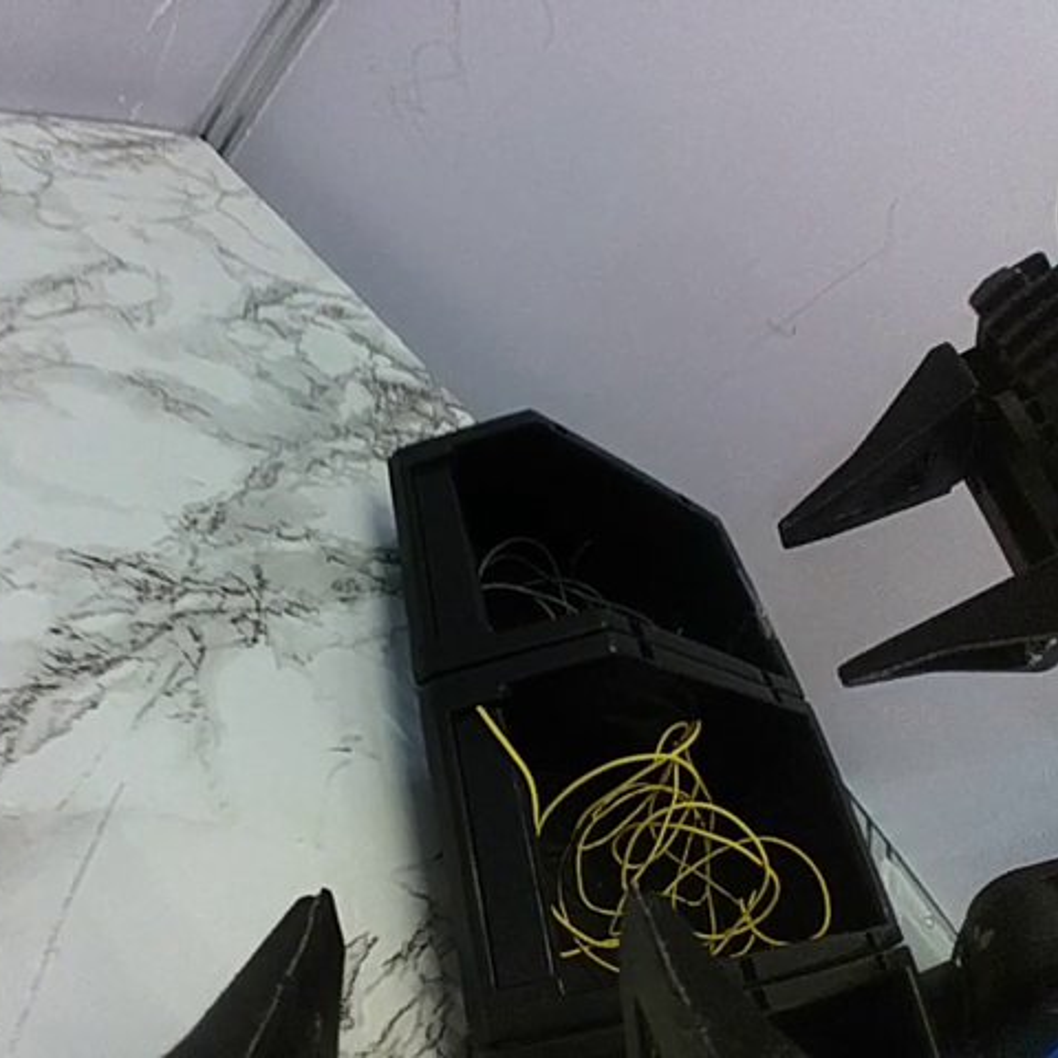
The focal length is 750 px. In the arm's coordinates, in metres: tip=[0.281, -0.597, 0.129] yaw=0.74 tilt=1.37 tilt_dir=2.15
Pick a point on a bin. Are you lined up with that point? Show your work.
Bin: at (472, 981)
Where the gripper would land, going straight down: (201, 1038)
Error right in the image ≈ 0.064 m
Error up in the image ≈ 0.026 m
Image right, in the arm's axes = (cos(yaw), sin(yaw)) = (cos(0.74), sin(0.74)) = (0.738, 0.674)
Image up, in the arm's axes = (-sin(yaw), cos(yaw)) = (-0.674, 0.738)
Move = error right × image right + error up × image up = 0.064 × (0.738, 0.674) + 0.026 × (-0.674, 0.738) = (0.030, 0.062) m
Target = tip + move = (0.281, -0.597) + (0.030, 0.062) = (0.311, -0.535) m
Distance to move = √(0.030² + 0.062²) = 0.069 m
Lined up (within 0.02 m)? 0.069 ≥ 0.02, so no
